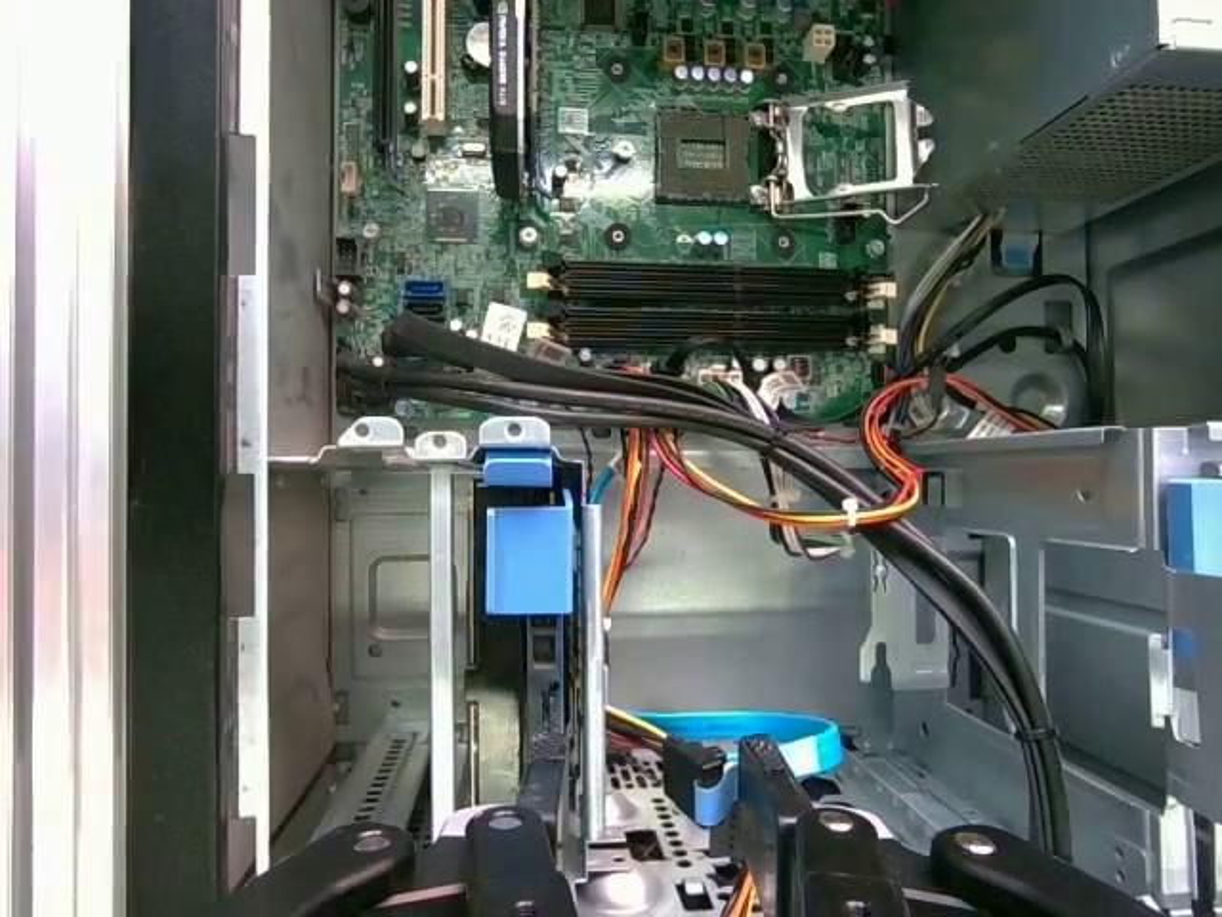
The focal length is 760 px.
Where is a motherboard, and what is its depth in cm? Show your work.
Pixel: (554, 163)
Edge pixels: (335, 210), (852, 210)
Apparent size = 852 − 335 = 517 px
Physical size ≈ 22.6 cm
Distance from the camera = focal length × physical size / apparent size = 760 × 22.6 / 517 = 33.2 cm
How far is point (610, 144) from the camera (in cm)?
33.0
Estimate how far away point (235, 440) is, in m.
0.166
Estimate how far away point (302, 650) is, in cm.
27.6
